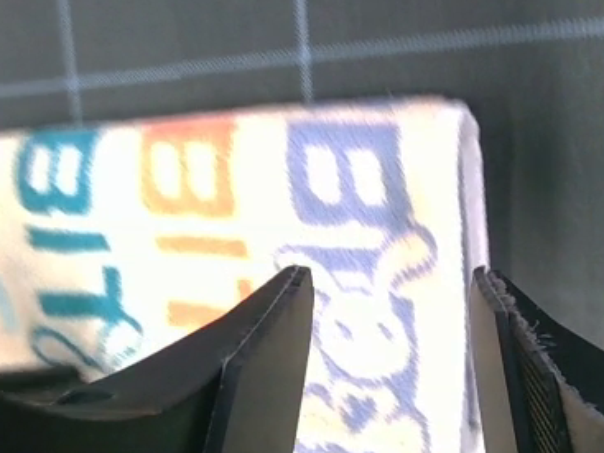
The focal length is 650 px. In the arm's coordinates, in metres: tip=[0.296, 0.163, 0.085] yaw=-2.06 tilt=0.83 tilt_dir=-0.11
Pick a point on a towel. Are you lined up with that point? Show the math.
Towel: at (81, 247)
Spot straight below the gripper: (452, 248)
Offset right in the picture ≈ -0.147 m
Offset up in the picture ≈ -0.011 m
Picture right, in the arm's axes = (cos(yaw), sin(yaw)) = (cos(-2.06), sin(-2.06)) = (-0.470, -0.883)
Picture up, in the arm's axes = (-sin(yaw), cos(yaw)) = (0.883, -0.470)
Move = offset right × picture right + offset up × picture up = -0.147 × (-0.470, -0.883) + (-0.011) × (0.883, -0.470) = (0.059, 0.135) m
Target = tip + move = (0.296, 0.163) + (0.059, 0.135) = (0.355, 0.298) m
Distance to move = √(0.059² + 0.135²) = 0.147 m
Lined up (within 0.02 m)? 0.147 ≥ 0.02, so no
